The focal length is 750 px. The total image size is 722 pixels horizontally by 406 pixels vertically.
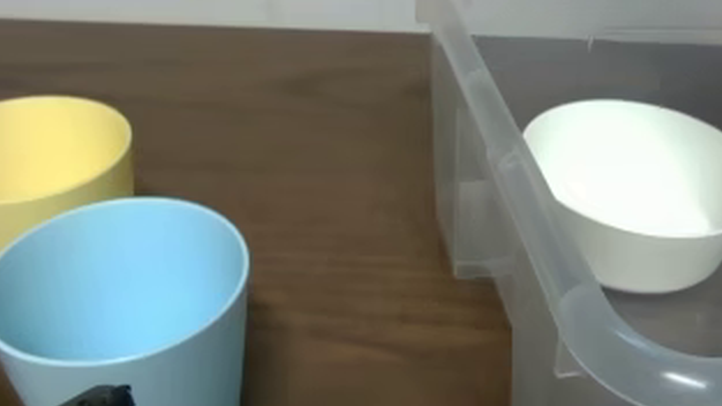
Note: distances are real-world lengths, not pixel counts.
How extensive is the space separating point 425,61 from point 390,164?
14.5 centimetres

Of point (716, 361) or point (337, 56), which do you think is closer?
point (716, 361)

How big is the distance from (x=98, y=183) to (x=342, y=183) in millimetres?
168

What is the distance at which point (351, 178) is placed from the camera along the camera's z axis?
17.22 inches

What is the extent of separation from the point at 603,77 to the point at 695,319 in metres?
0.140

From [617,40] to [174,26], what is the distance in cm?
36.0

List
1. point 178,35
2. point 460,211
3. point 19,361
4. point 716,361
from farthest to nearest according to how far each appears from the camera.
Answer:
point 178,35, point 460,211, point 19,361, point 716,361

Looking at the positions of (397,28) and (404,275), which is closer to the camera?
(404,275)

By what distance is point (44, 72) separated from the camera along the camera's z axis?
0.539 meters

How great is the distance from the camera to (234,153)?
0.461m

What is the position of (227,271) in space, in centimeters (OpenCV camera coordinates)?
(-4.3, 2.2, 26.1)

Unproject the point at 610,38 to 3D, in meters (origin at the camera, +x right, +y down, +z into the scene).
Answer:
(0.134, -0.089, 0.384)

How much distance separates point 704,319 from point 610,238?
7.2cm

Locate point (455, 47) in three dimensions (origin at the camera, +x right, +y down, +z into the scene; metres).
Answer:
(0.035, -0.058, 0.273)

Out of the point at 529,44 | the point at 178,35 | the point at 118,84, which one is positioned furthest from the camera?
the point at 178,35

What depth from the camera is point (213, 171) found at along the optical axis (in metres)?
0.445

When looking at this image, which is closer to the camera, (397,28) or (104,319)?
(104,319)

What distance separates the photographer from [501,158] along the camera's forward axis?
0.211m

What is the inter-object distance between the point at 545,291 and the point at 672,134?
252mm

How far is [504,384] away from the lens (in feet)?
1.032

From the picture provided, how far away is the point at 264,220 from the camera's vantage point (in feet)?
1.338

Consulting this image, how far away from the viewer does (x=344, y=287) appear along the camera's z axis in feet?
1.197

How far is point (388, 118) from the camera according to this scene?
49.5 centimetres
